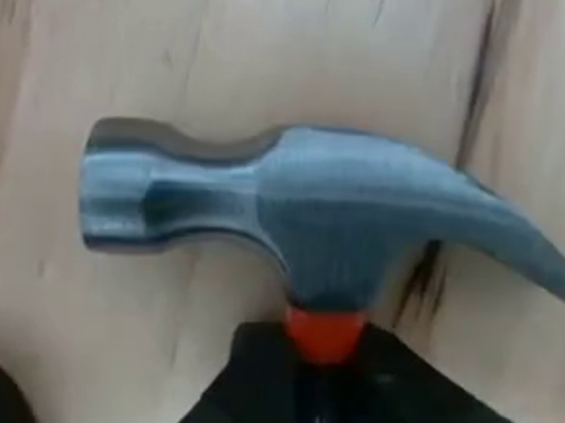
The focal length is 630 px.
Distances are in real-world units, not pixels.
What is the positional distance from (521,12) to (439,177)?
2.8cm

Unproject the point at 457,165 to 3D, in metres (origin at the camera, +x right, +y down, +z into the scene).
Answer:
(0.025, -0.007, 0.093)

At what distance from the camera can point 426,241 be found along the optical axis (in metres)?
0.09

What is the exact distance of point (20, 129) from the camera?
0.295 ft

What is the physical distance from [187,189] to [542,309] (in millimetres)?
58

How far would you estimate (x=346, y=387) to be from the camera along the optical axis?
0.09 meters

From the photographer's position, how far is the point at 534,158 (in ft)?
0.30

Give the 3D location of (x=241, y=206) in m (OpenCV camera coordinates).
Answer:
(-0.005, -0.001, 0.080)

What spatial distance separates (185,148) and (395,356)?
4.0 centimetres

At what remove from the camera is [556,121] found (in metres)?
0.09

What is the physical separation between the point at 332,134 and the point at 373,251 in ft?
0.05

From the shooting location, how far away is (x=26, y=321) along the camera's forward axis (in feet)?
0.31

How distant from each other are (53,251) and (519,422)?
0.255ft

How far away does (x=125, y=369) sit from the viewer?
0.10 meters

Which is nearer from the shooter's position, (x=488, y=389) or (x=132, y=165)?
(x=132, y=165)

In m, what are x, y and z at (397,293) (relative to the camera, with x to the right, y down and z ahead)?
(0.017, 0.012, 0.093)

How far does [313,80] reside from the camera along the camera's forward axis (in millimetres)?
90

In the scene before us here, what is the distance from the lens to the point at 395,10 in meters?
0.09

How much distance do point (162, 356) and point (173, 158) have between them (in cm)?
3.4
